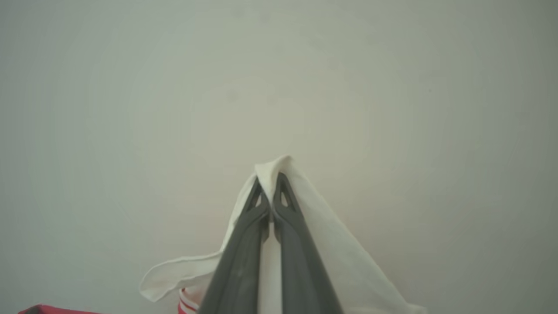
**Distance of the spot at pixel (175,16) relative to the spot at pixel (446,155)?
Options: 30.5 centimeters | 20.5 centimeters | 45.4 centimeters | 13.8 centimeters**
45.4 centimeters

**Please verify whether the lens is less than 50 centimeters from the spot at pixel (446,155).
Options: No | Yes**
Yes

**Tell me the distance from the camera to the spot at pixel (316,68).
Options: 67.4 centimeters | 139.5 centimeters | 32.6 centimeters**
32.6 centimeters

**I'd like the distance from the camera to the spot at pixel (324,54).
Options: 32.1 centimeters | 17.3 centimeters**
32.1 centimeters

